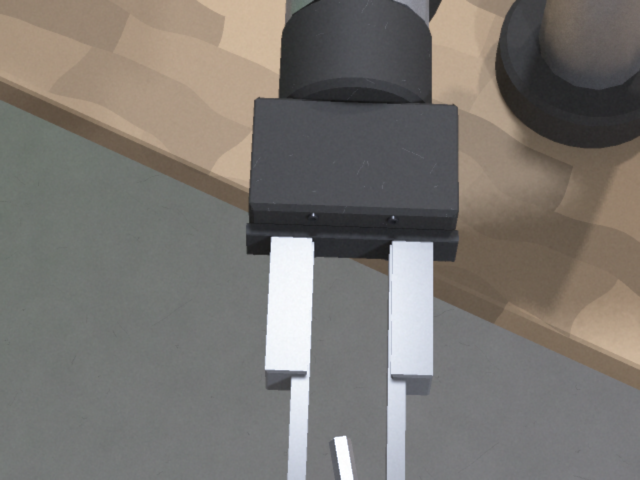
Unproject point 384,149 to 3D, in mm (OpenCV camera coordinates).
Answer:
(28, -39, 768)

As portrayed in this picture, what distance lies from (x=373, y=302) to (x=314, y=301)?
5.8 centimetres

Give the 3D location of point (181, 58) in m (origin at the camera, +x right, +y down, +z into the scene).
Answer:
(-0.088, -0.115, 1.129)

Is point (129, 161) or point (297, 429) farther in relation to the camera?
point (129, 161)

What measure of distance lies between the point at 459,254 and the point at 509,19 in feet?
0.505

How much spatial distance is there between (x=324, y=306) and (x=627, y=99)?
0.698 meters

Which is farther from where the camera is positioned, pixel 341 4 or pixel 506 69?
pixel 506 69

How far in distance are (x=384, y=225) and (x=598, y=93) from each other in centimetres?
35.9

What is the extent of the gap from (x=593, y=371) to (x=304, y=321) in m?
1.012

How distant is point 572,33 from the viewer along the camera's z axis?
104.4 cm

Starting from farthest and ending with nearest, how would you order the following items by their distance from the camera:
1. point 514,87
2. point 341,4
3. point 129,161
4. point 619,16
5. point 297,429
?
point 129,161 → point 514,87 → point 619,16 → point 341,4 → point 297,429

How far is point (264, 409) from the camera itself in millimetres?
1688

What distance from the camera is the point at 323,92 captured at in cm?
77.6

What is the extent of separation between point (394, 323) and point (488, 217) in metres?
0.350

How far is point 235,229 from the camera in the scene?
1774 mm

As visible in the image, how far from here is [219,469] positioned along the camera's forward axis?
1660 mm

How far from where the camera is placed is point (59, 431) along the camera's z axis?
1.674 meters

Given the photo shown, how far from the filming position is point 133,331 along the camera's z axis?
67.79 inches

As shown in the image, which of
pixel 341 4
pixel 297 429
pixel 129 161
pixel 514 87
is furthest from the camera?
pixel 129 161

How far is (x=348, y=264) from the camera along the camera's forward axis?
176.0cm

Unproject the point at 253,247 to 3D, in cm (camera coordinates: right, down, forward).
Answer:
(-2.9, 0.3, 77.2)

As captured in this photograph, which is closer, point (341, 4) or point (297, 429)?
point (297, 429)

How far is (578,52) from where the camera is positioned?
3.461ft
